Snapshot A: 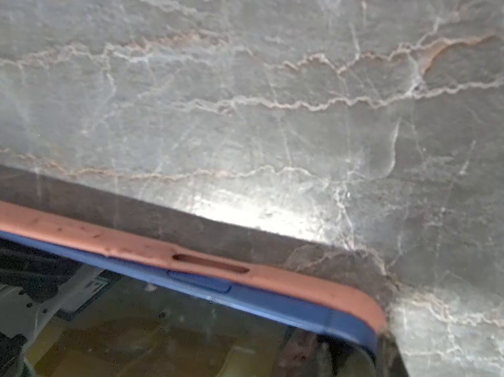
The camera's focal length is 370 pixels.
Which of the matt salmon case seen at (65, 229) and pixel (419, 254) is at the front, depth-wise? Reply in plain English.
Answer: It looks like pixel (419, 254) is nearer.
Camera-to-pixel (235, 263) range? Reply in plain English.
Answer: It's about 11.6 cm away.
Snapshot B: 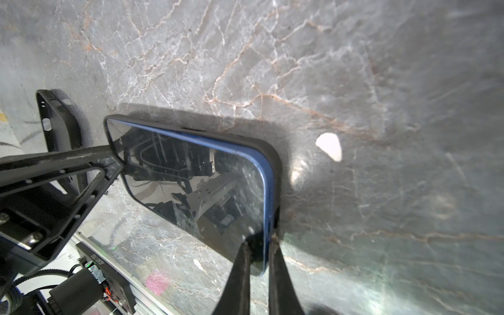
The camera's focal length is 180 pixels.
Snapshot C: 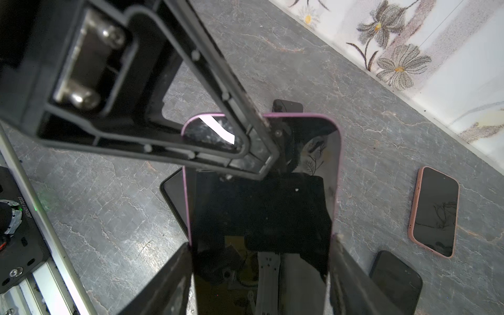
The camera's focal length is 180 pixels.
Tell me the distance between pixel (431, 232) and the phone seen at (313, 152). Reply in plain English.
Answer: approx 39.8 cm
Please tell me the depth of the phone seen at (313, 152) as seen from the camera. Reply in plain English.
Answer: Maybe 8.5 cm.
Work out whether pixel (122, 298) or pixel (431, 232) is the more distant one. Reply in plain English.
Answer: pixel (431, 232)
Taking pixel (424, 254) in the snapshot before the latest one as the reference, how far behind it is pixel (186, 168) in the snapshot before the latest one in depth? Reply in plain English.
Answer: 3.4 cm more distance.
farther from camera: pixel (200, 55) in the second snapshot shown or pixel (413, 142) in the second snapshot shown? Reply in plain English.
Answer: That's pixel (200, 55) in the second snapshot shown.
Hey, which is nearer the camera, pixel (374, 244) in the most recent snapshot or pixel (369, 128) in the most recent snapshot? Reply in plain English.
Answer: Going with pixel (374, 244) in the most recent snapshot.
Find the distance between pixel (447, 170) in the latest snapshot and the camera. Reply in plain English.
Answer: It's 37.9 cm away.
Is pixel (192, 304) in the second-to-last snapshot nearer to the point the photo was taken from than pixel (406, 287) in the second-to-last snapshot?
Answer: nope
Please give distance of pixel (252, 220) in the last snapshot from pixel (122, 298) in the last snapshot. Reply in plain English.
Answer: The distance is about 33.4 cm.
